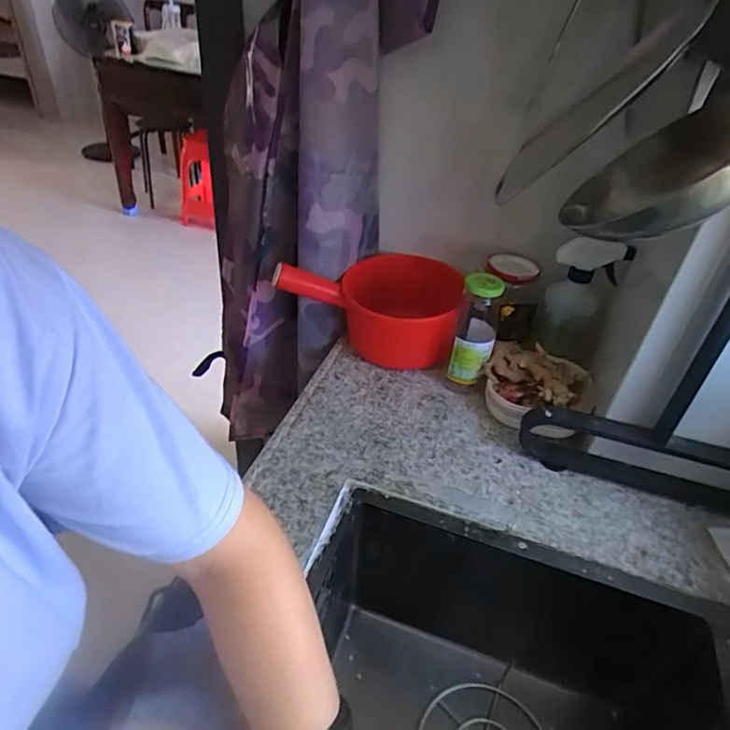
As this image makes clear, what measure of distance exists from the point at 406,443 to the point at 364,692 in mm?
290

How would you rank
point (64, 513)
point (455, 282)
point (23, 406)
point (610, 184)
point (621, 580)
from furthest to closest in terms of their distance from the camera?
1. point (455, 282)
2. point (621, 580)
3. point (64, 513)
4. point (610, 184)
5. point (23, 406)

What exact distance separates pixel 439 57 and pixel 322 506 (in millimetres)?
665

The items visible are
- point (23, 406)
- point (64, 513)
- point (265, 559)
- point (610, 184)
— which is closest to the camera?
point (23, 406)

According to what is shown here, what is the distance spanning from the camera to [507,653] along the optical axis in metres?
0.63

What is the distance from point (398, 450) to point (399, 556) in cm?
12.3

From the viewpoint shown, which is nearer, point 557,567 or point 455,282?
point 557,567

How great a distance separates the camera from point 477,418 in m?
0.69

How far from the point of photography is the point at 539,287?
28.68 inches

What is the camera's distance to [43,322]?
0.22 meters

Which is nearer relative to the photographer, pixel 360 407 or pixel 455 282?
pixel 360 407

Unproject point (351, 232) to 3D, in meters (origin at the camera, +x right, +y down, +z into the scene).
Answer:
(-0.019, -0.184, 0.731)

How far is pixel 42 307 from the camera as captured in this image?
22.2 cm

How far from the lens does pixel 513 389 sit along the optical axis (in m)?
0.68

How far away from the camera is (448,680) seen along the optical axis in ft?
2.03

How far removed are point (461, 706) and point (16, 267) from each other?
63.0cm

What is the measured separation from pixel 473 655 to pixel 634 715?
18.1 centimetres

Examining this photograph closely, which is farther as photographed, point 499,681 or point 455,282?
point 455,282

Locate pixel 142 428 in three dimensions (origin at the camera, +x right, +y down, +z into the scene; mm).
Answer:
(-114, 32, 268)

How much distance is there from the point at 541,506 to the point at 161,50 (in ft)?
8.53

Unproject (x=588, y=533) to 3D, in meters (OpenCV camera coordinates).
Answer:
(0.241, 0.182, 0.565)

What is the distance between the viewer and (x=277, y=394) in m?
0.92

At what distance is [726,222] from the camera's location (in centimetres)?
44.3
